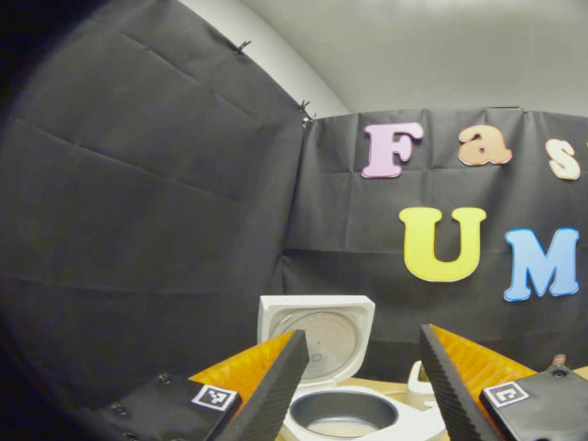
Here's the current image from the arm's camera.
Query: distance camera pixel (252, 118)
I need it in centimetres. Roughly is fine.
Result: Approximately 114 centimetres
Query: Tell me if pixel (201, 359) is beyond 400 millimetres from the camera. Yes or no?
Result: Yes
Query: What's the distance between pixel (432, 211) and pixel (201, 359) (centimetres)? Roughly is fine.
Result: Approximately 116 centimetres
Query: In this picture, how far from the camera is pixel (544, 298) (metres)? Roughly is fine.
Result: Approximately 0.55 metres
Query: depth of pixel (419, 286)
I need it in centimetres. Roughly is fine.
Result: Approximately 84 centimetres
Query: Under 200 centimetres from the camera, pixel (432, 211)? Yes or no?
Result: Yes
